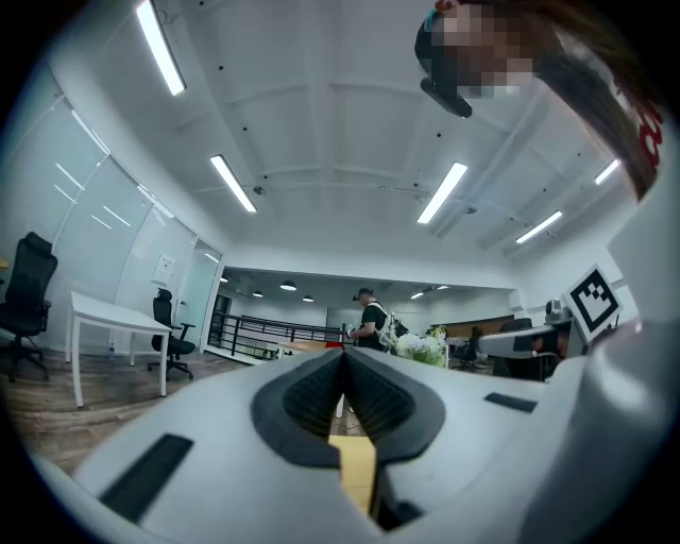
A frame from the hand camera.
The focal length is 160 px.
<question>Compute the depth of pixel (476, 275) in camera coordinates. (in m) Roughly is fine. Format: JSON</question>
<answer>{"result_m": 3.4}</answer>
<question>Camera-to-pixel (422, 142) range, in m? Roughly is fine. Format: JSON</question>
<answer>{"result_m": 2.0}</answer>
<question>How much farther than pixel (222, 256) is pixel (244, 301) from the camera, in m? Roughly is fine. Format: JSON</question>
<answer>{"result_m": 1.8}</answer>
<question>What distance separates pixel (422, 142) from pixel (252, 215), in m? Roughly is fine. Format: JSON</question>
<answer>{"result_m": 3.9}</answer>
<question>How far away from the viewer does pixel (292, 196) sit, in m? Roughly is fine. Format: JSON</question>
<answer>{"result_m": 3.2}</answer>
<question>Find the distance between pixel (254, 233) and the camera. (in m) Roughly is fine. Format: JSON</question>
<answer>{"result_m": 3.6}</answer>
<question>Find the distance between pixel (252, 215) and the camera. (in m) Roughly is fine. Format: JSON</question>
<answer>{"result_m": 3.6}</answer>
